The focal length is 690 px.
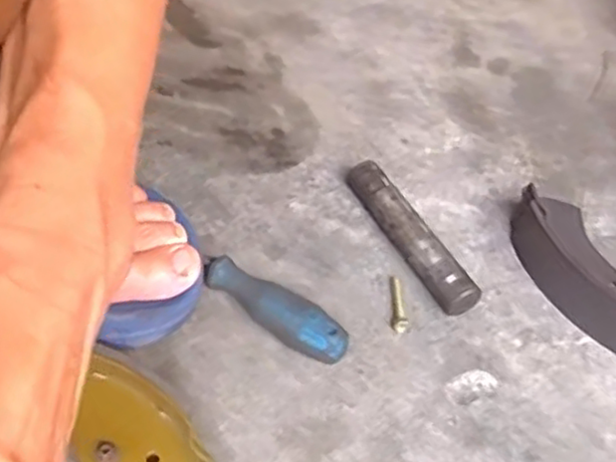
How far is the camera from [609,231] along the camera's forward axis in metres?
0.51

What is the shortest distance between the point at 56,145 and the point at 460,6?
21.88 inches

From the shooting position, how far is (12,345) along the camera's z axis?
18.9 centimetres

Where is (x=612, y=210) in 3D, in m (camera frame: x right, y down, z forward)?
(0.221, -0.016, 0.525)

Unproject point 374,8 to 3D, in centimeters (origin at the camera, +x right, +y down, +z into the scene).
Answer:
(6.4, -21.7, 67.6)

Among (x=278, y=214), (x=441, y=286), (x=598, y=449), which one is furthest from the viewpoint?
(x=278, y=214)

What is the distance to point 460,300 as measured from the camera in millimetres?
433

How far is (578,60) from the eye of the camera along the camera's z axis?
0.66 m

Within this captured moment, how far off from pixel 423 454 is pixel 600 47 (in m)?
0.46

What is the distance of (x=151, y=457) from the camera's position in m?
0.34

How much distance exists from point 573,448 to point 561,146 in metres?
0.26

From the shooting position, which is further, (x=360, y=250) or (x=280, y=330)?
(x=360, y=250)

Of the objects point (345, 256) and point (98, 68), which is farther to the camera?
point (345, 256)

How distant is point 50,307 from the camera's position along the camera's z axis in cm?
20.3

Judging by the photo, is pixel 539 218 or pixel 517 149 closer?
pixel 539 218

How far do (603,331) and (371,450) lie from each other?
0.17 meters

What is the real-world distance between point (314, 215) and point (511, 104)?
0.23m

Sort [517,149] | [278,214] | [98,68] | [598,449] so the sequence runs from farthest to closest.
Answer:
[517,149] > [278,214] > [598,449] > [98,68]

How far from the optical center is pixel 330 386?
0.41m

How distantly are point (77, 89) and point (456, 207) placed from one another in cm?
33.4

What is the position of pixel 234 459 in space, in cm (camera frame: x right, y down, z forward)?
(-4.0, 12.2, 37.3)

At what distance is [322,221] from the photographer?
48.6 cm

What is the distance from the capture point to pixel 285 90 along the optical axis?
578 mm
